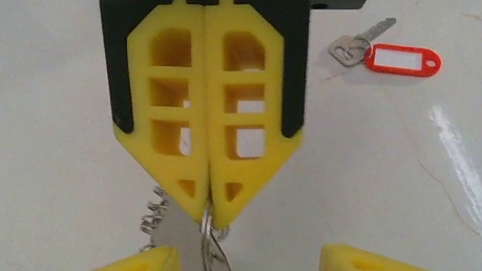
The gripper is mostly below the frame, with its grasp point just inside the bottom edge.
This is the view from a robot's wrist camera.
1. How much further along its pointing direction must the tool tip go to reach the level of the red tag at (384, 58)? Give it in millimeters. Answer in a sentence.
In the pointing direction, the distance still to close between the jaws and the red tag at (384, 58) is 196 millimeters.
2. Quick sanity check: is the key at (348, 49) closer than 100 millimeters to the end effector tips? (yes/no)
no
3. Which way should I jog the tool to line it up with the red tag at (384, 58), left or right? Answer in a sentence.
To grasp the red tag at (384, 58), the jaws have to slide right.
